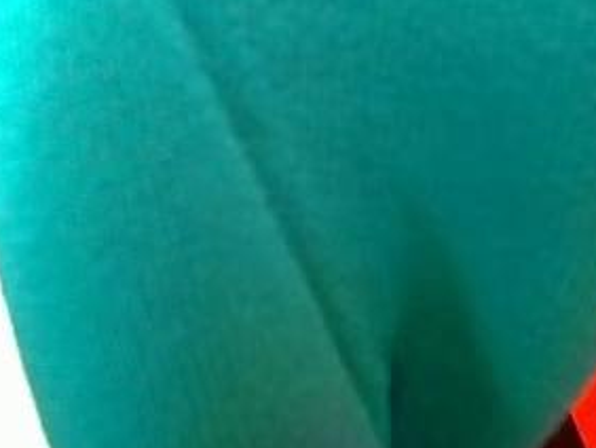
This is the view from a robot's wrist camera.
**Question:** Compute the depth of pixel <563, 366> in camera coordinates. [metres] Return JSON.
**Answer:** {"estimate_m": 0.060}

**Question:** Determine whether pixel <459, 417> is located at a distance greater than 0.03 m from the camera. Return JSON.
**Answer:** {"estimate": true}

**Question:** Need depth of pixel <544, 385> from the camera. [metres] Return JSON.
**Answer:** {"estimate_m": 0.060}

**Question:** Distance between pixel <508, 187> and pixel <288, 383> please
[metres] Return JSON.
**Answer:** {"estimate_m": 0.019}

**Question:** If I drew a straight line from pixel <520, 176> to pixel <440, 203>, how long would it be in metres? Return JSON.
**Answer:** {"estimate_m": 0.005}

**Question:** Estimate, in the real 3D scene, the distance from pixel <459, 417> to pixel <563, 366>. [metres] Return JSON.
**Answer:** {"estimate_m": 0.008}

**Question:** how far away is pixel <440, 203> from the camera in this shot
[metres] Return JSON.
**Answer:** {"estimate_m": 0.055}

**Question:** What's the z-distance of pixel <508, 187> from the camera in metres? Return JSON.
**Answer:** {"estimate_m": 0.055}

